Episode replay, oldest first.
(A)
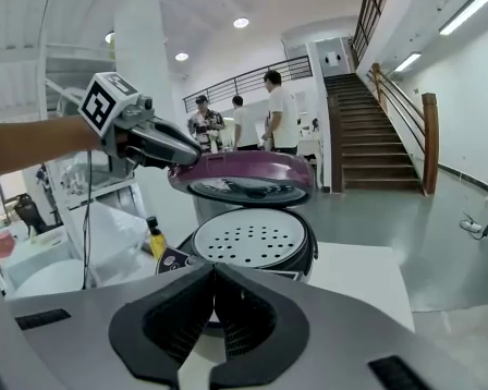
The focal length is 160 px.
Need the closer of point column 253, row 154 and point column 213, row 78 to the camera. point column 253, row 154
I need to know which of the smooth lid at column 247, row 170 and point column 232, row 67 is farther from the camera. point column 232, row 67
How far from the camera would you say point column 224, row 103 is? 6.45 m
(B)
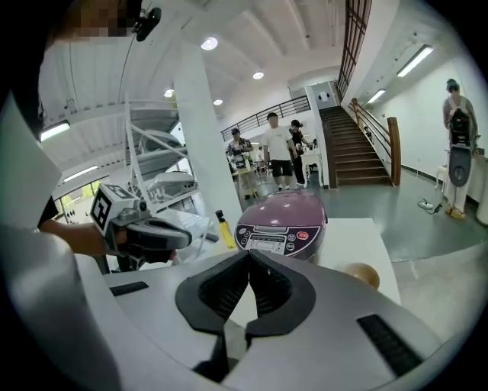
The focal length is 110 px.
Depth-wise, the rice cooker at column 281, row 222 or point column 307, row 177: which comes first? the rice cooker at column 281, row 222
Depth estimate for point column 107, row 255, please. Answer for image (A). 0.78 m
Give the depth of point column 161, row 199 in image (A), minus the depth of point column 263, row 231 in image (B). 0.61 m
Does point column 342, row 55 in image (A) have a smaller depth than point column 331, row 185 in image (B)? no
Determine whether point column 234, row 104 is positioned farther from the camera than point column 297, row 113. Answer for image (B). yes
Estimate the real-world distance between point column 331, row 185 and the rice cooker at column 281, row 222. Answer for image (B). 2.41 m
